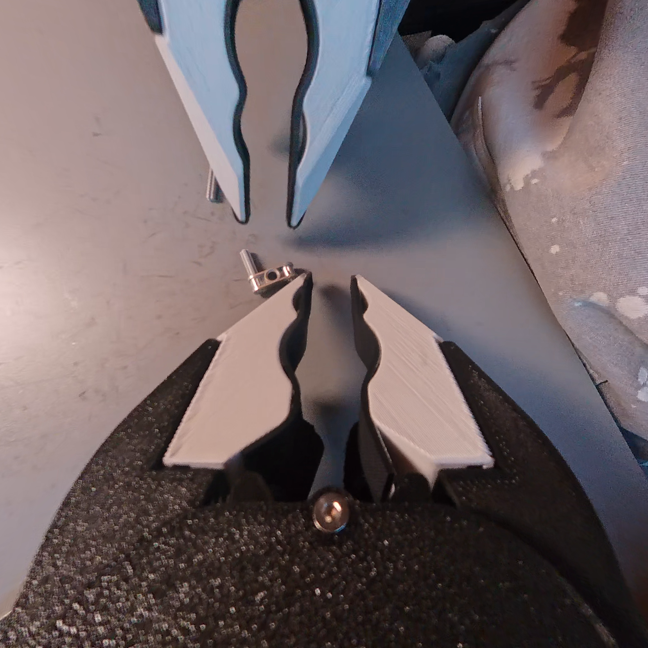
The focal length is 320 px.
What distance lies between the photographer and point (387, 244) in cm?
17.0

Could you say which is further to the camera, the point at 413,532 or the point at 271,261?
the point at 271,261

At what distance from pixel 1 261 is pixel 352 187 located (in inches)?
6.77

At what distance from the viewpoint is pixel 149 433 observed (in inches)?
2.80

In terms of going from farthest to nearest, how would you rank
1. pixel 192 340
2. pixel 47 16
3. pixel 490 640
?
pixel 47 16 > pixel 192 340 > pixel 490 640

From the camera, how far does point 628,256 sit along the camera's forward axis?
0.122 meters

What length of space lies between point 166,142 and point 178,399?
153 mm

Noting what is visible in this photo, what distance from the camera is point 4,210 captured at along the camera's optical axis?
0.153 meters

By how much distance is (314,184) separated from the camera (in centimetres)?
13.4

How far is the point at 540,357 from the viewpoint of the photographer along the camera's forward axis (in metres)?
0.165

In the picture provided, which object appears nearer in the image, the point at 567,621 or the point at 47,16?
the point at 567,621

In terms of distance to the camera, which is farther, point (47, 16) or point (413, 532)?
point (47, 16)

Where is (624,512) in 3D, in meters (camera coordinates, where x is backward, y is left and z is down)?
(-0.154, -0.149, 0.092)

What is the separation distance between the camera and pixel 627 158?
13.0 cm

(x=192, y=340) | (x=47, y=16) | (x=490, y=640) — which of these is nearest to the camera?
(x=490, y=640)

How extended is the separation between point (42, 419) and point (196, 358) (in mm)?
100

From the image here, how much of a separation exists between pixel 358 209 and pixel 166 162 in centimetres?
10.4

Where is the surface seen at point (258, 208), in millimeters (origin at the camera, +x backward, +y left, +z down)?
(-166, 35, -62)

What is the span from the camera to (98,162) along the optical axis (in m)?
0.162

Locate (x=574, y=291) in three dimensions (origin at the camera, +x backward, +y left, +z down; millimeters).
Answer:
(-135, -111, -15)

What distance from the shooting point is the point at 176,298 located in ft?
0.505

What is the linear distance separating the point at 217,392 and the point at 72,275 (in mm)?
122

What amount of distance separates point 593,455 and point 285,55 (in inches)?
11.09
